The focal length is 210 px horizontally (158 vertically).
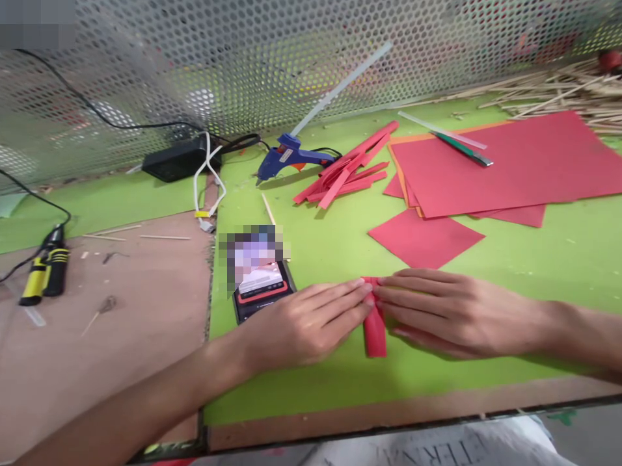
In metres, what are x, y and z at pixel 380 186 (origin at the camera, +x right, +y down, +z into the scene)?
(0.112, -0.099, 0.321)

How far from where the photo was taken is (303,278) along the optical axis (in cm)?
27.2

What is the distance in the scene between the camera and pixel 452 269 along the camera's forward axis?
0.752 feet

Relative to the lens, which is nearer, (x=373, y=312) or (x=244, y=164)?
(x=373, y=312)

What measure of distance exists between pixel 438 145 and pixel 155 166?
0.51 meters

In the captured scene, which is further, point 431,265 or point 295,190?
point 295,190

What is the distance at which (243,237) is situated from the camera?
323 mm

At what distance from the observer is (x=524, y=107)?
1.063 feet

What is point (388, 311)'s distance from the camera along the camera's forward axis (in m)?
0.20

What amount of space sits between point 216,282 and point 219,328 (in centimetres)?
7.8

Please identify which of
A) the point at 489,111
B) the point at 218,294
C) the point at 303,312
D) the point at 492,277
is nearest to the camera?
the point at 303,312

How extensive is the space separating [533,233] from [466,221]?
0.255ft

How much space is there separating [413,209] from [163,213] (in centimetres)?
45.5

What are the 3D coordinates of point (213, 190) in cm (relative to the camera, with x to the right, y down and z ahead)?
(-18.5, -10.8, 42.4)

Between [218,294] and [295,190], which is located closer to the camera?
[218,294]

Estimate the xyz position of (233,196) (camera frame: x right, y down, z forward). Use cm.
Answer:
(-13.4, -8.4, 38.1)

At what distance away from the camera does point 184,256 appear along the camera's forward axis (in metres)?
0.36

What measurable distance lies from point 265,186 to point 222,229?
12.1cm

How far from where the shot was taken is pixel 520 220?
9.41 inches

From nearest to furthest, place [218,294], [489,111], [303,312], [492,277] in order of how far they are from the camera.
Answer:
[303,312] < [492,277] < [218,294] < [489,111]

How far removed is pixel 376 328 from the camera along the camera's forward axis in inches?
8.38

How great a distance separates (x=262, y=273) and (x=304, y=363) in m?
0.14

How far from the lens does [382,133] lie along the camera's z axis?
0.36 m
